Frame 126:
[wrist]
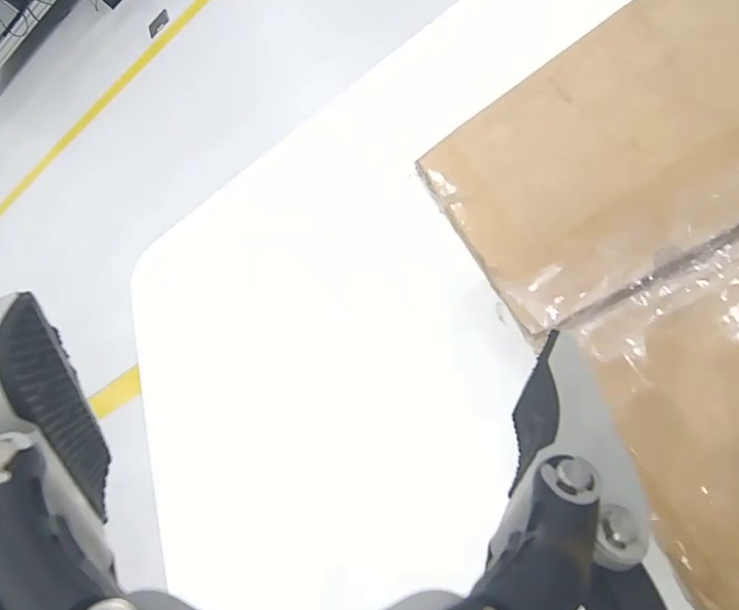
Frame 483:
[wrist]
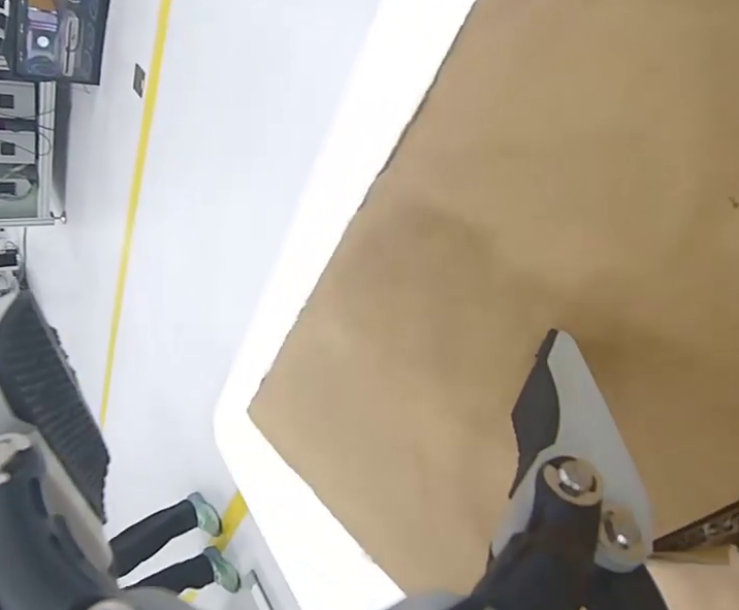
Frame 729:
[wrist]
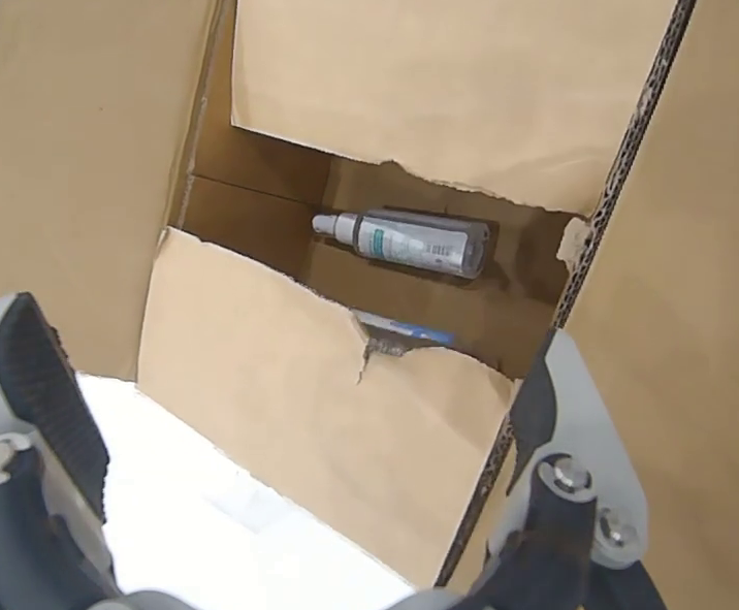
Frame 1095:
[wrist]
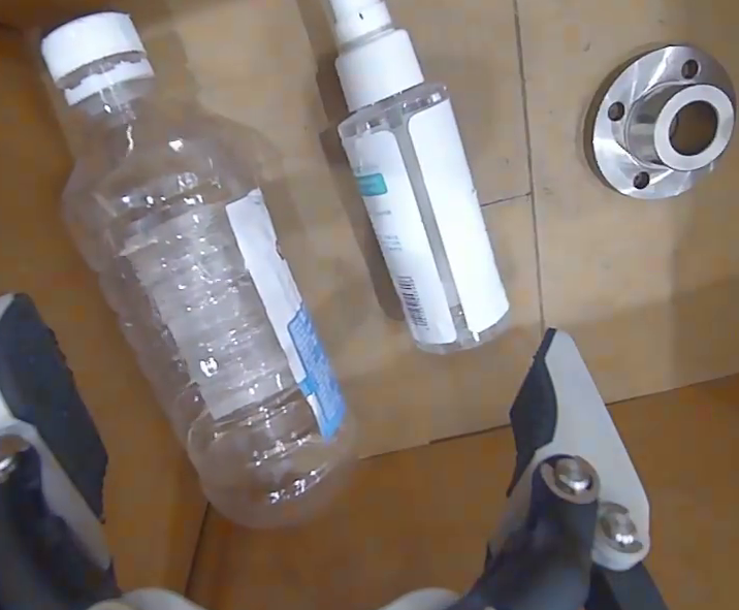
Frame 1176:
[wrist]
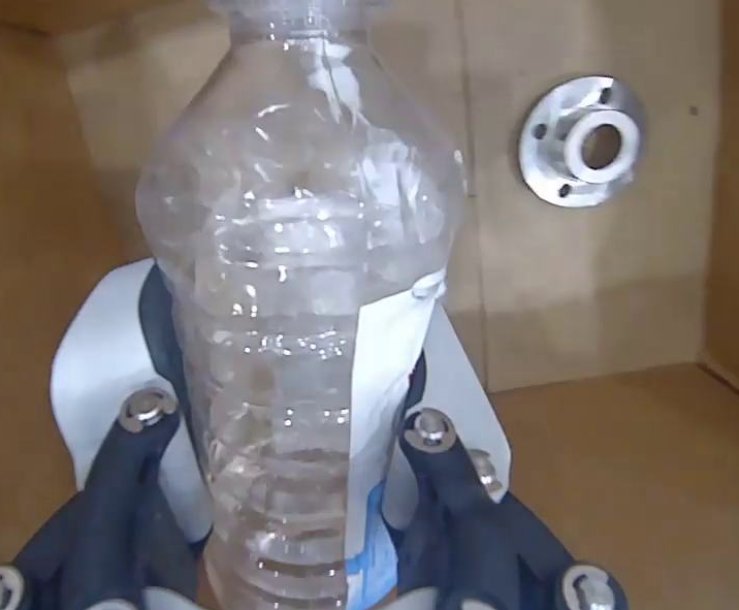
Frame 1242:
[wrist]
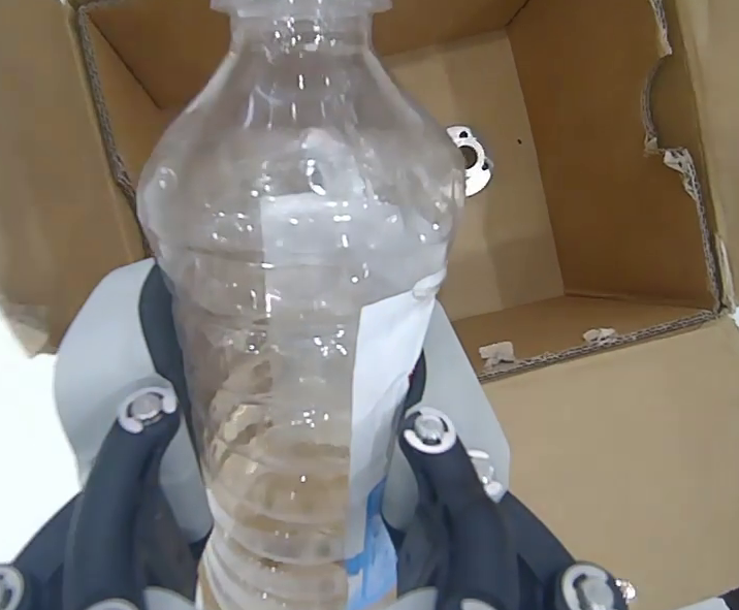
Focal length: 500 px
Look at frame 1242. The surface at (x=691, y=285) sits 0.305 m from the camera.
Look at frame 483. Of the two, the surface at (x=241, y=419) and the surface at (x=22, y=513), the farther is the surface at (x=241, y=419).
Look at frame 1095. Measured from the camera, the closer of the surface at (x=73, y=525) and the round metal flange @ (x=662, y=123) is the surface at (x=73, y=525).
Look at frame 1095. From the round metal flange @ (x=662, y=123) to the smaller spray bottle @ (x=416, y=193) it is 0.094 m.
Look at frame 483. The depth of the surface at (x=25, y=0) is 2.013 m.
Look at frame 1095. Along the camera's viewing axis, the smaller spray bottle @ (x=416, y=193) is 0.182 m out.
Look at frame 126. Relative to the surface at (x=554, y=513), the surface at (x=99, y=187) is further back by 1.786 m.
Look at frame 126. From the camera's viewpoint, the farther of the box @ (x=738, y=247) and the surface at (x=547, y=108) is the surface at (x=547, y=108).
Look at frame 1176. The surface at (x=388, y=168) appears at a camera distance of 0.085 m.
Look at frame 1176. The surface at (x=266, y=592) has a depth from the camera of 0.118 m.
